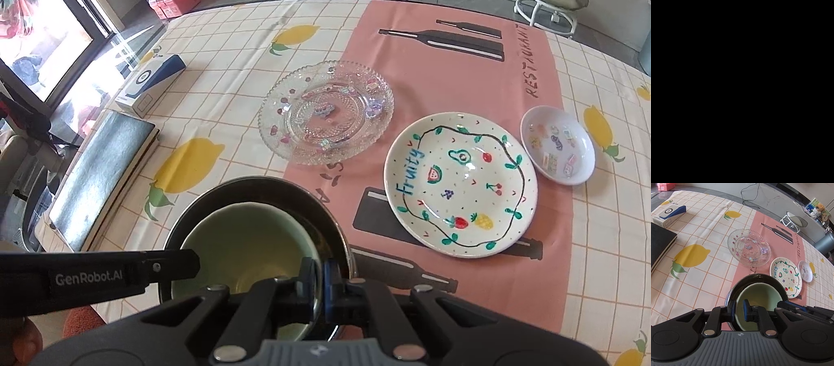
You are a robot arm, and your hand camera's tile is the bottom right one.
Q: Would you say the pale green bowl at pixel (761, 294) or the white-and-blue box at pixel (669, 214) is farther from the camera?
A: the white-and-blue box
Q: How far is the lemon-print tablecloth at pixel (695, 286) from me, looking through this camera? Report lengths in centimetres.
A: roughly 23.8 centimetres
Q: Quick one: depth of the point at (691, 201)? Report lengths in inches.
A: roughly 13.6 inches
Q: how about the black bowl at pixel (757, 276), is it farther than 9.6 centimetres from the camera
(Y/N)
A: Y
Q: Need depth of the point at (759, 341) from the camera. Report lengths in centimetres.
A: roughly 5.1 centimetres
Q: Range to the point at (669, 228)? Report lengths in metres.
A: roughly 0.267 metres
